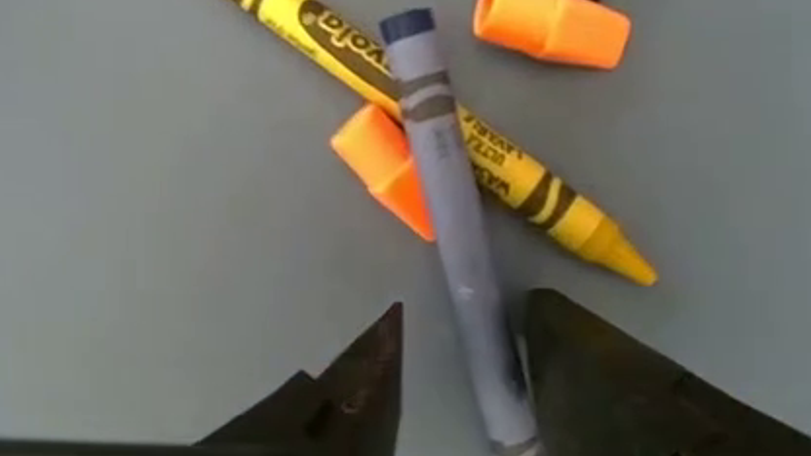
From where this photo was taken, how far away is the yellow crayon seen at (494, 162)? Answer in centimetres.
10cm.
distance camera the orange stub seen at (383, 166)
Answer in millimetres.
104mm.
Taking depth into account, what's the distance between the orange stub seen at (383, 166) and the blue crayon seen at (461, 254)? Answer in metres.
0.02m.
